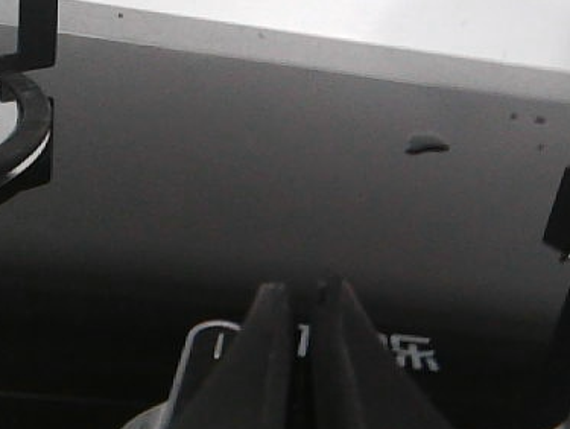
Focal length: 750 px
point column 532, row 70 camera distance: 56.5 cm
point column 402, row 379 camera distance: 7.5 cm
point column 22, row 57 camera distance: 37.0 cm
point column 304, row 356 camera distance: 10.1 cm
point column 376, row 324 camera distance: 25.8 cm
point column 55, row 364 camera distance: 22.2 cm
